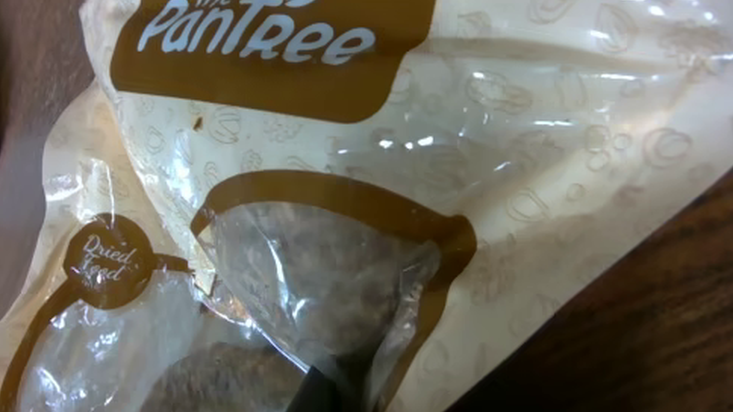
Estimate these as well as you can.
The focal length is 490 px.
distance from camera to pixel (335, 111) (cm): 7.7
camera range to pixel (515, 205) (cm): 7.3
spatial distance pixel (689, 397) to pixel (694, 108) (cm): 4.0
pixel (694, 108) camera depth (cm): 6.3
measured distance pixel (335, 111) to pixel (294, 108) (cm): 0.7
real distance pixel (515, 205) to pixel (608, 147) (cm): 1.5
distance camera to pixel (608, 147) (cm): 6.7
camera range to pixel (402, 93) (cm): 7.3
